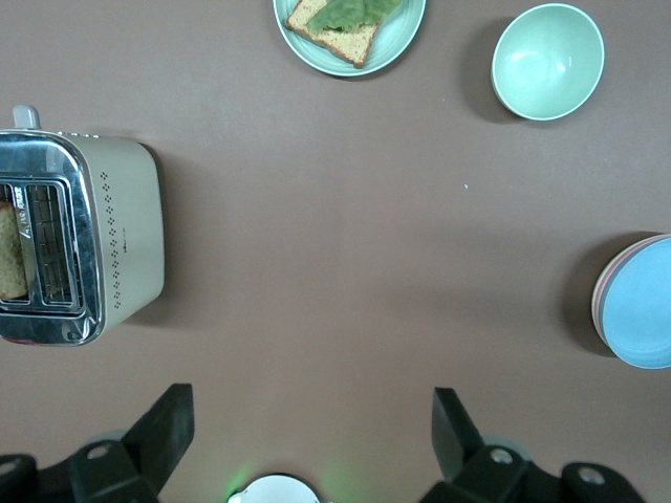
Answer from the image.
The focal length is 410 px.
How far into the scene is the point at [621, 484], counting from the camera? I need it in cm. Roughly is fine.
~10 cm
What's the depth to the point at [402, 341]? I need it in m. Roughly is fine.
~0.65 m
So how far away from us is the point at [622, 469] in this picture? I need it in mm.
~675 mm
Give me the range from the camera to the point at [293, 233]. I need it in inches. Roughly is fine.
~24 in
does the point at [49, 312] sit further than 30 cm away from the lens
yes
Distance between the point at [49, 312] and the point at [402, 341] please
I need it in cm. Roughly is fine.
~48 cm
